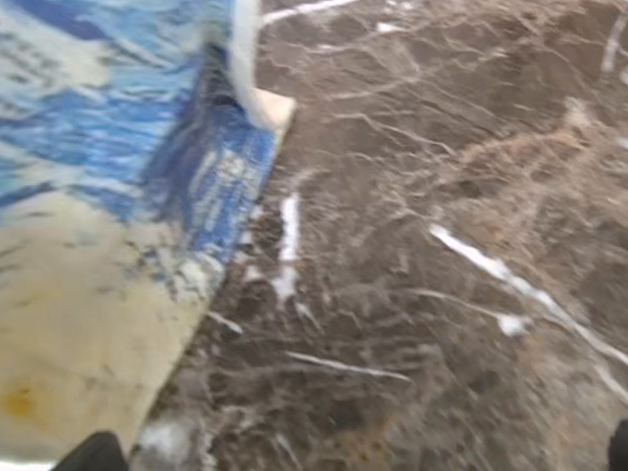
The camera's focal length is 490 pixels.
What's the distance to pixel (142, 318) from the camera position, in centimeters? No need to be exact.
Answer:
15 centimeters
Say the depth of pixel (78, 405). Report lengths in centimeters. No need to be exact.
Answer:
14 centimeters
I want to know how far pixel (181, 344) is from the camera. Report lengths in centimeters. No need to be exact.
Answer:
16 centimeters
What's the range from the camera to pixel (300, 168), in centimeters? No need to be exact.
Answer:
19 centimeters
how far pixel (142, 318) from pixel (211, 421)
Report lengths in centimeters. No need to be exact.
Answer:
4 centimeters
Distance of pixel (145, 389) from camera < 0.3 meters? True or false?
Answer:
true
